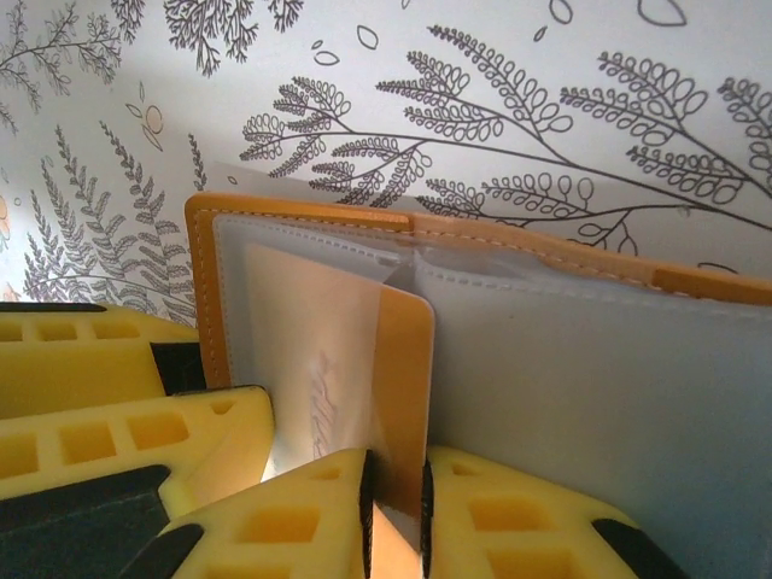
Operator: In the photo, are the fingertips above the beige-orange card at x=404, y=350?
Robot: No.
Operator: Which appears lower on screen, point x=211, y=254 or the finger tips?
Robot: In the camera image, the finger tips appear lower than point x=211, y=254.
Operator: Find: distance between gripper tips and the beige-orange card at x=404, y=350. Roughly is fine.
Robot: 30 millimetres away.
